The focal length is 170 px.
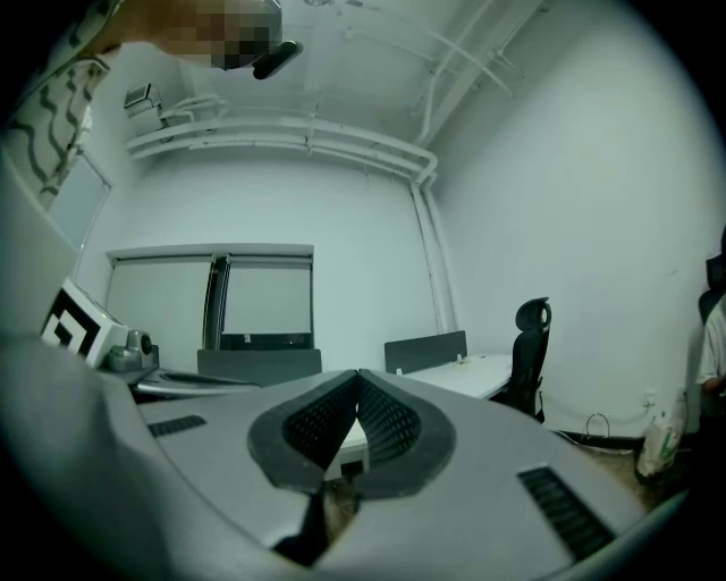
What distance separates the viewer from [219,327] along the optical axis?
108.3cm

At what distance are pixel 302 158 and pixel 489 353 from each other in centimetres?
267.5

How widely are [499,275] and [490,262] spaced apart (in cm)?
14.2

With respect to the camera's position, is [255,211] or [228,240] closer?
[228,240]

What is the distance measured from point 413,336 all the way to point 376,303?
0.43 metres

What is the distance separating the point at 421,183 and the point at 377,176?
0.53m

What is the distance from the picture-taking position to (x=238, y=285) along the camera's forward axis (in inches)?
47.96

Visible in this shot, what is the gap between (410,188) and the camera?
6.173 ft

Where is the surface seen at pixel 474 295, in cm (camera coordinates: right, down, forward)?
(108.0, 7.5, 143.9)

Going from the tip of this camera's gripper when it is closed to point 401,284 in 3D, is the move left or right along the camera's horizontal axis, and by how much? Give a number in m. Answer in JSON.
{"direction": "right", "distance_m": 0.364}

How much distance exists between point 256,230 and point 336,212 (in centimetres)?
69.1

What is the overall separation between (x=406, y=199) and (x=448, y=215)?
0.51 meters

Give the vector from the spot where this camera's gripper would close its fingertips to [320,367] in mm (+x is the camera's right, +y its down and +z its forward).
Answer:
(-236, 440, 890)

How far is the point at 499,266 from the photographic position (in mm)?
1232

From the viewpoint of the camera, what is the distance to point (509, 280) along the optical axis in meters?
1.15

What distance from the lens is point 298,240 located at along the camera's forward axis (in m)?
1.29

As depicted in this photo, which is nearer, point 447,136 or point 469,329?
point 469,329

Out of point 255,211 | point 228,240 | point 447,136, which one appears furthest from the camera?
point 447,136

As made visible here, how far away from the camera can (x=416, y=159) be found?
1773 millimetres

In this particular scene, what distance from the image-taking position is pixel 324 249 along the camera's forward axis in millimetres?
1332

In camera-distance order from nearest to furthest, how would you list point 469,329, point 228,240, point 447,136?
point 228,240, point 469,329, point 447,136

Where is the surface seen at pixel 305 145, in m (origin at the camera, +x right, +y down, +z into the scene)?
(-0.511, -1.347, 1.321)

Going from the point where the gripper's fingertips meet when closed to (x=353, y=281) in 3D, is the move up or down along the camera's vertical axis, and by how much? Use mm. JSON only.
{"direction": "up", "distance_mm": 97}

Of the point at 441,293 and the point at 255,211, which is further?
the point at 441,293

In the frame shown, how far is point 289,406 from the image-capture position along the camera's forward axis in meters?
0.06

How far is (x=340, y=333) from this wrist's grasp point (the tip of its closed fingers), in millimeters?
1123

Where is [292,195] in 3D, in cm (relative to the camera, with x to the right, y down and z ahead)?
(-60.7, -82.6, 138.2)
